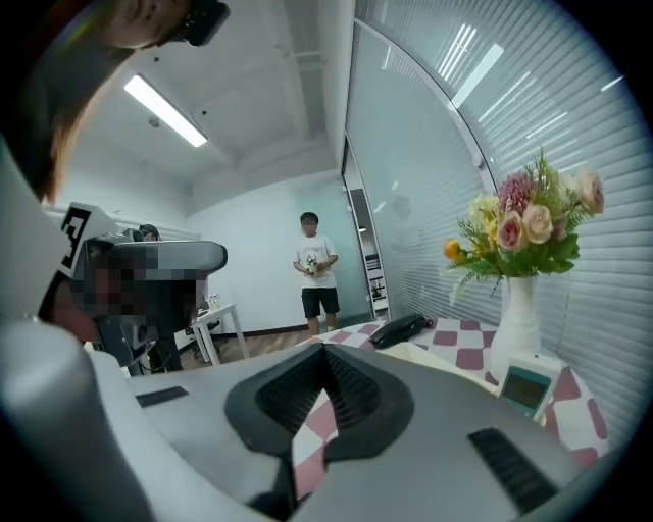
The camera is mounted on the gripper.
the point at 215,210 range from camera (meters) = 2.36
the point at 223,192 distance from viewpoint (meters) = 2.34
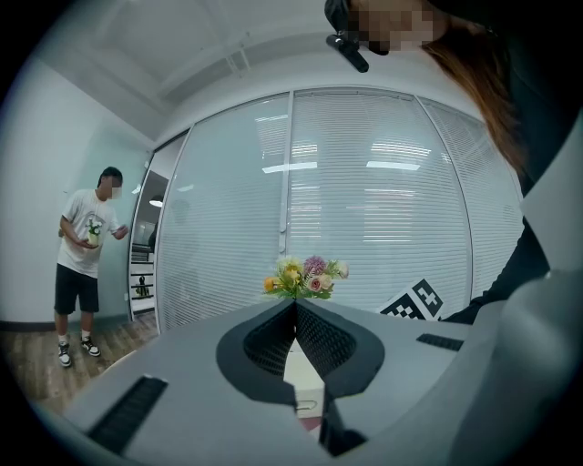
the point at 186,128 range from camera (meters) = 1.07
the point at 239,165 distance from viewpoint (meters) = 0.80
